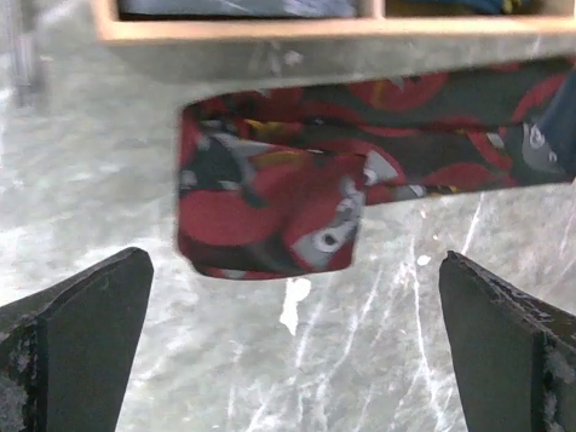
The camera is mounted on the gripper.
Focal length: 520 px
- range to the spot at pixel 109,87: 0.244 m
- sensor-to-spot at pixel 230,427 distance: 0.304 m
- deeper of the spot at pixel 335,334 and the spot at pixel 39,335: the spot at pixel 335,334
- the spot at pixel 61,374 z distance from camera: 0.099 m
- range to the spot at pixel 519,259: 0.336 m
